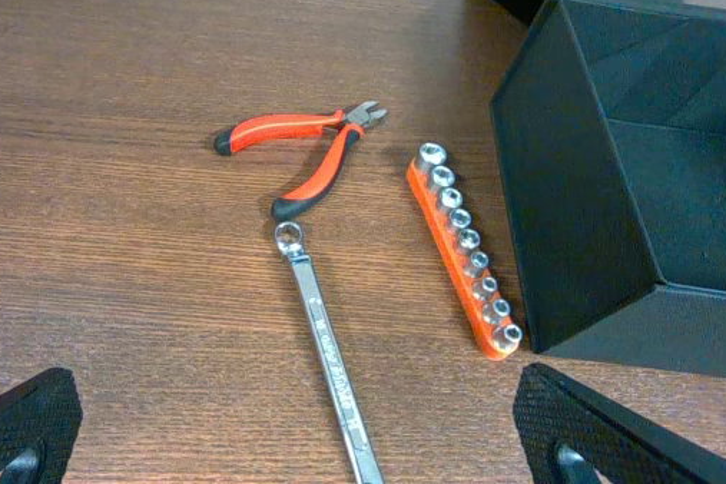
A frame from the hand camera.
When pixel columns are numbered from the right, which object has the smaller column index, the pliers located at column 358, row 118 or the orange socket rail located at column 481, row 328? The orange socket rail.
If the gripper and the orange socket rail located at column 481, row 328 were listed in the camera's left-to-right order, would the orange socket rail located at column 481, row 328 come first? No.
